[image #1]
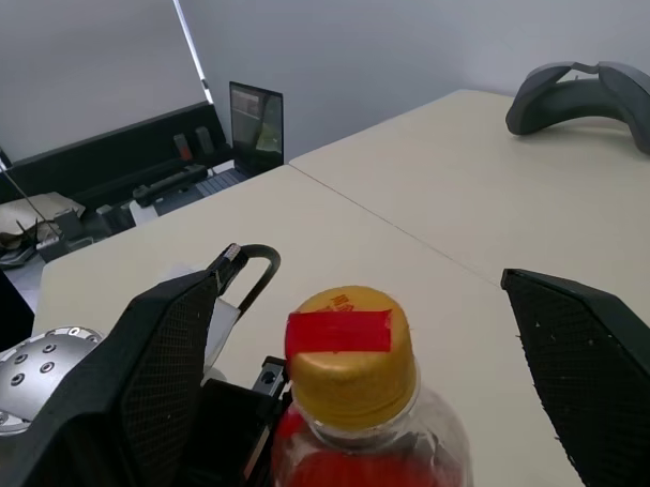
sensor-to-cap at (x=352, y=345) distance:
3.4 in.
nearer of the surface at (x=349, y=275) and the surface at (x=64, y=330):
The surface at (x=64, y=330).
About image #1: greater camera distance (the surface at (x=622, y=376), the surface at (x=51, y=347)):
The surface at (x=51, y=347).
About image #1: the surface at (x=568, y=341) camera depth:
3.1 in.
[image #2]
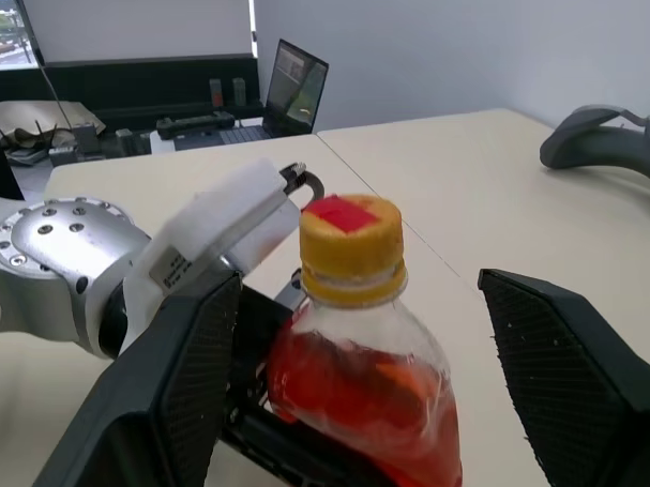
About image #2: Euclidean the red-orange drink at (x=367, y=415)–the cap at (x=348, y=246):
2.1 in.
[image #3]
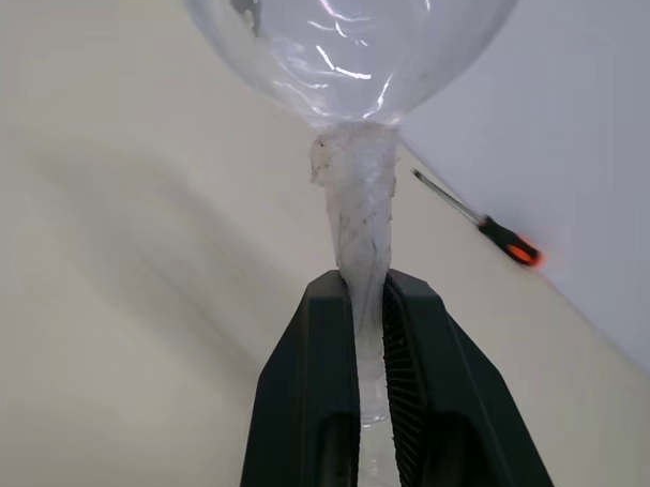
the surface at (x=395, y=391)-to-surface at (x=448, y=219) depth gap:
14.5 in.
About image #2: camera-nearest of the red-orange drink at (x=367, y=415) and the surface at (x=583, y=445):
The surface at (x=583, y=445).
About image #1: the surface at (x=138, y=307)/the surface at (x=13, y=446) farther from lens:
The surface at (x=13, y=446).
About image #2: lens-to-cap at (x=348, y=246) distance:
3.9 in.
